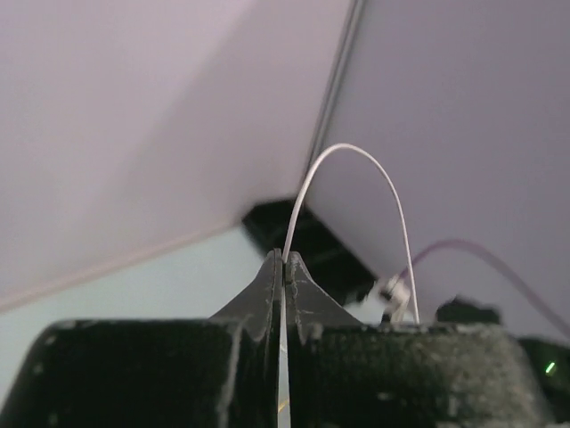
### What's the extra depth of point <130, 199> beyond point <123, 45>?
about 7.1 inches

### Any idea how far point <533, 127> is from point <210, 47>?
about 24.2 inches

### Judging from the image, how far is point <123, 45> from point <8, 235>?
about 15.2 inches

